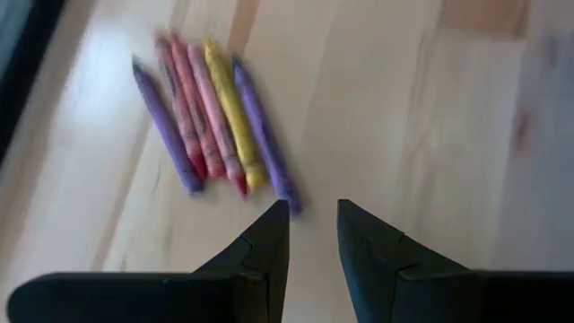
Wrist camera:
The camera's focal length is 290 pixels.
### Estimate the camera's range to the spot at (341, 160). Use cm. Return JSON.
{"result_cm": 13.8}

### How far away does the spot at (369, 48) sit from the point where this was shot? Use cm. Return JSON.
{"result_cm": 14.5}

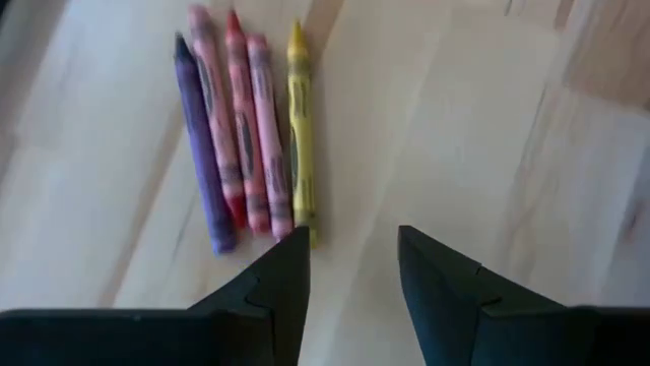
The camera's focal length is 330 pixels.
### Estimate the camera's range to the spot at (226, 260). Use cm. Return JSON.
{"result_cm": 13.0}

### How far away does the spot at (218, 103) sit from the point where this was shot? Use cm. Return JSON.
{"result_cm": 13.1}

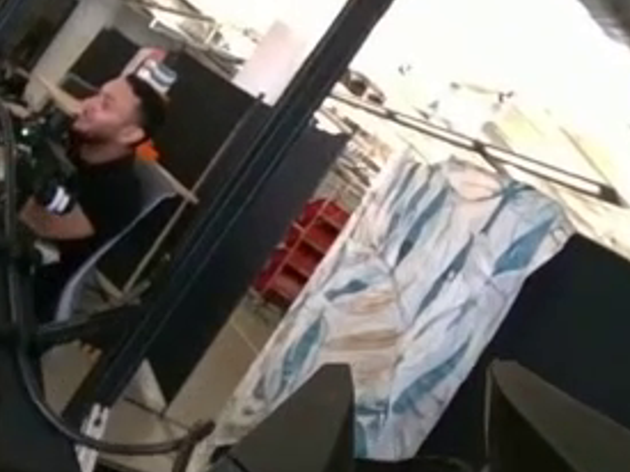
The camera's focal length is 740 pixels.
### Estimate the camera's range to the spot at (369, 260). Use cm. Return JSON.
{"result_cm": 273.1}

### How far away does the spot at (450, 37) sit from the point where this was shot? Use cm. Return JSON.
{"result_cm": 444.6}

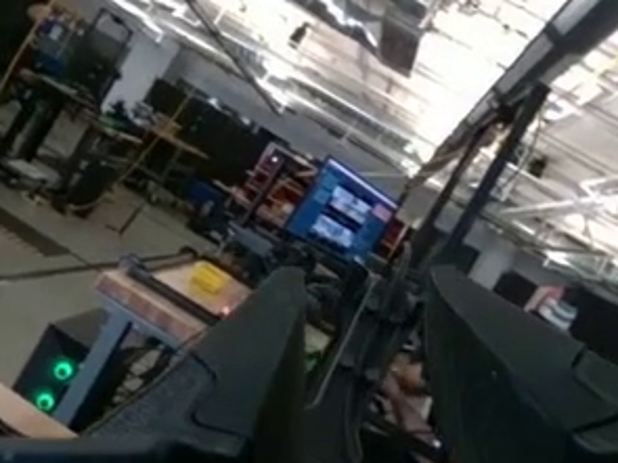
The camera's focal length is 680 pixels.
### Estimate the camera's range to the spot at (30, 103). Use cm. Return JSON.
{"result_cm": 539.9}

### How far away does the spot at (156, 292) sit from the point where this was shot? Use cm. Return JSON.
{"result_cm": 186.6}

